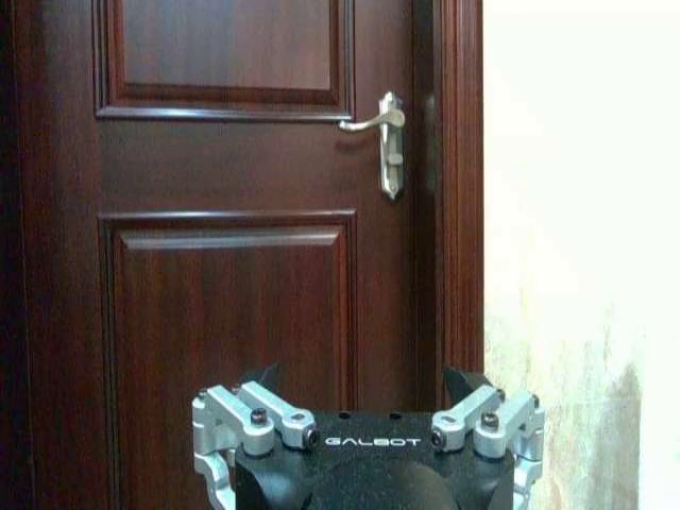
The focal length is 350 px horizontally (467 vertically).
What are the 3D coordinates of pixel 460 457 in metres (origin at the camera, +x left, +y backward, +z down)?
(-0.042, -0.127, 0.056)

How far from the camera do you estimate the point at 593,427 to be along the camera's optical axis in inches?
23.65

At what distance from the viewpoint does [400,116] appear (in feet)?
1.99

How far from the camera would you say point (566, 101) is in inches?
23.14

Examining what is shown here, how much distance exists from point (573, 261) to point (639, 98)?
0.25m

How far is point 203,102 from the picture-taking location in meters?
0.60

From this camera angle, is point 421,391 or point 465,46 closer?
point 465,46

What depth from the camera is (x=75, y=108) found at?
0.57 metres

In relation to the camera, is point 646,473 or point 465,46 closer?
point 465,46

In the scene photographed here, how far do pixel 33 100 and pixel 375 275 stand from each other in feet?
1.99

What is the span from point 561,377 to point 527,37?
0.43 meters

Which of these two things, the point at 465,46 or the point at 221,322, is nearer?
the point at 465,46

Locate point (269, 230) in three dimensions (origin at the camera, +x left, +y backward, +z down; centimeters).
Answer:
(13.8, -61.9, -3.4)

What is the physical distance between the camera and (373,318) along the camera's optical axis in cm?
64.7

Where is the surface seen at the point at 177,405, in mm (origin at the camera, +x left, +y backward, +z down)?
(298, -606, 198)

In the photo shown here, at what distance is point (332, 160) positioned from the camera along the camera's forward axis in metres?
0.63

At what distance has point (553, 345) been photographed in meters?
0.59

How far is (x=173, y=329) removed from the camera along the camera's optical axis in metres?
0.60

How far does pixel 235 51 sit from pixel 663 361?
2.832ft

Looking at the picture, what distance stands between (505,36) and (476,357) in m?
0.40

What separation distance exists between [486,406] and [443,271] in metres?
0.43
